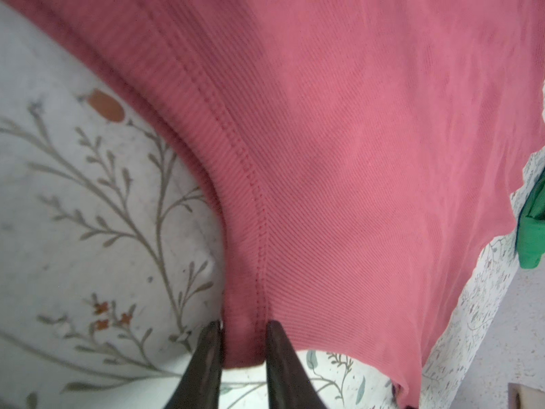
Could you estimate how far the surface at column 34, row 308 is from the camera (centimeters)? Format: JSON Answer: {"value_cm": 5.6}
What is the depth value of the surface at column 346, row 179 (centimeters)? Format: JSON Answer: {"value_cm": 11.3}
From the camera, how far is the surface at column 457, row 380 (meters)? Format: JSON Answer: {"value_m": 0.559}
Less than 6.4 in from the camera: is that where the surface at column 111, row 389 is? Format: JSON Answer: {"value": true}
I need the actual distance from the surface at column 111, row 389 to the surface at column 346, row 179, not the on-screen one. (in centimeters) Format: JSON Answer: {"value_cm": 12.2}
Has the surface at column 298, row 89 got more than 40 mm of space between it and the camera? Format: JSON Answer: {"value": true}
